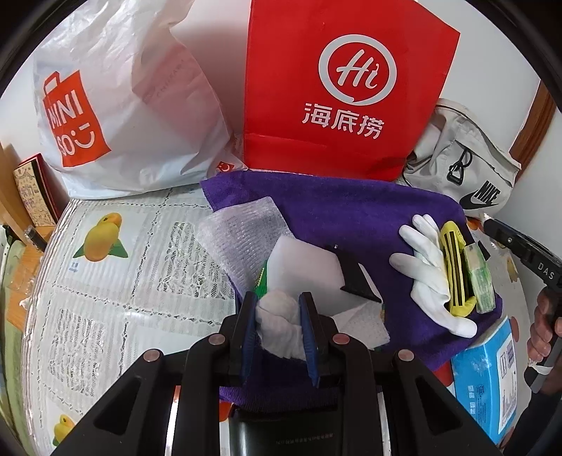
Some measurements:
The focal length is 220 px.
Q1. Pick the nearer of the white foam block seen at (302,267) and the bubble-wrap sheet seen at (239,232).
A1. the white foam block

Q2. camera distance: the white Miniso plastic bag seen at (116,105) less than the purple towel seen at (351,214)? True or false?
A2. true

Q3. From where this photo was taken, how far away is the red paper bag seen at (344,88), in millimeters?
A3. 175 mm

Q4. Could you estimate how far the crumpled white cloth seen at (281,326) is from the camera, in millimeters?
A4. 108 mm

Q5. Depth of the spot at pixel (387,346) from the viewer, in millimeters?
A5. 165 mm

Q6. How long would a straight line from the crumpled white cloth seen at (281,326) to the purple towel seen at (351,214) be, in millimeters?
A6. 179 mm

